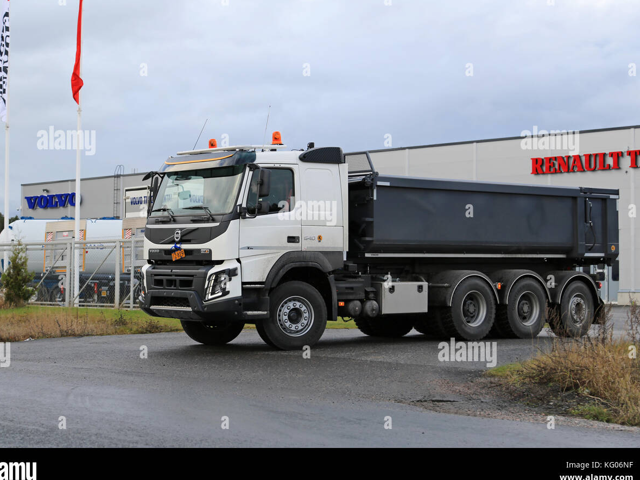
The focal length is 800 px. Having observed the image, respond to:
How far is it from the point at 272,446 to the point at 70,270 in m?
20.3

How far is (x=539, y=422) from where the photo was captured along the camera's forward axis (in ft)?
25.4

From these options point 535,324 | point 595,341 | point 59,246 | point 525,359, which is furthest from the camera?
point 59,246

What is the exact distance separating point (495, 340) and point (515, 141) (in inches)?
971

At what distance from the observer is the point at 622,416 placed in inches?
310

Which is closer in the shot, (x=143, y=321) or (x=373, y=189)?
(x=373, y=189)

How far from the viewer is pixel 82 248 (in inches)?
1070

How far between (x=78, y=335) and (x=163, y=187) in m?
4.91

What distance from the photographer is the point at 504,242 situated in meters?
15.8

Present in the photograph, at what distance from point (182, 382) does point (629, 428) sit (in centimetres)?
504

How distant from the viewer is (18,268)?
76.4 ft

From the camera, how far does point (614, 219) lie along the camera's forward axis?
1804 cm

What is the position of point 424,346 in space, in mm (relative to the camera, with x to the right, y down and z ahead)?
(1886, 1920, 14563)

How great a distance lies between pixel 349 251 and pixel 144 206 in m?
16.6

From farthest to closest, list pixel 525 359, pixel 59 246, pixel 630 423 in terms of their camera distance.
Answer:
pixel 59 246
pixel 525 359
pixel 630 423

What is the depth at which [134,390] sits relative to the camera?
29.4 ft

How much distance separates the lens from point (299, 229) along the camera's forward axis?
13.0 m

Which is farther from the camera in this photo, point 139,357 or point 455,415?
point 139,357

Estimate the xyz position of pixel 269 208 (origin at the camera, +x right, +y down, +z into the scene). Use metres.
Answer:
(-0.80, -0.50, 12.64)

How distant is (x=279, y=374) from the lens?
412 inches

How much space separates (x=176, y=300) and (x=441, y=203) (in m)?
5.26
